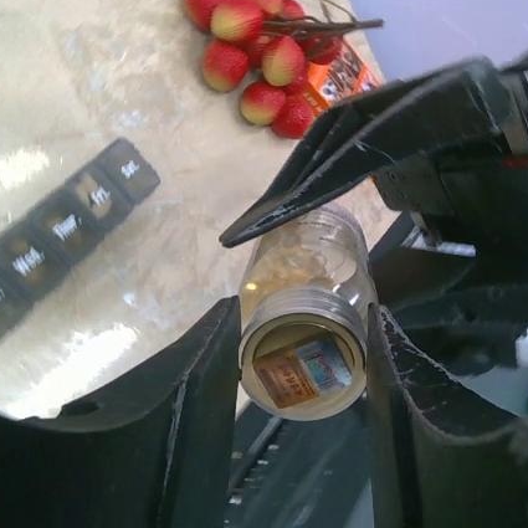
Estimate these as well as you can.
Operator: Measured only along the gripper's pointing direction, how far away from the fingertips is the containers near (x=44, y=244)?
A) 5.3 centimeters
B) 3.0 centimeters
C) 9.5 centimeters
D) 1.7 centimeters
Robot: C)
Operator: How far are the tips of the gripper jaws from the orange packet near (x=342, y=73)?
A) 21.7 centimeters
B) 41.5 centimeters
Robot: B)
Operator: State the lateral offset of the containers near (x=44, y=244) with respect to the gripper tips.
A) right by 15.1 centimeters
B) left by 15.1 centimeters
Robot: B)
